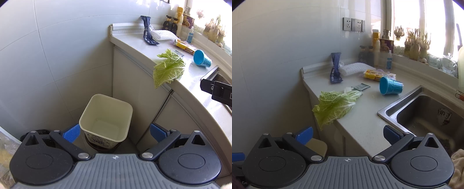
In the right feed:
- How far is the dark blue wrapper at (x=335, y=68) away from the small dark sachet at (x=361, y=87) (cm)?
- approx. 19.5 centimeters
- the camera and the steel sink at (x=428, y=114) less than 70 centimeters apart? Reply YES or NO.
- YES
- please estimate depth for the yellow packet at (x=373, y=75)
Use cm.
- approx. 49.5 centimeters
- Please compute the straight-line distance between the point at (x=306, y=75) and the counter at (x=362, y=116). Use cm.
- approx. 41.4 centimeters
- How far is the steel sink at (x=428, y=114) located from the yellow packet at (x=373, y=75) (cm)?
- approx. 36.2 centimeters
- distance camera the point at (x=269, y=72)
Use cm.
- approx. 43.1 centimeters
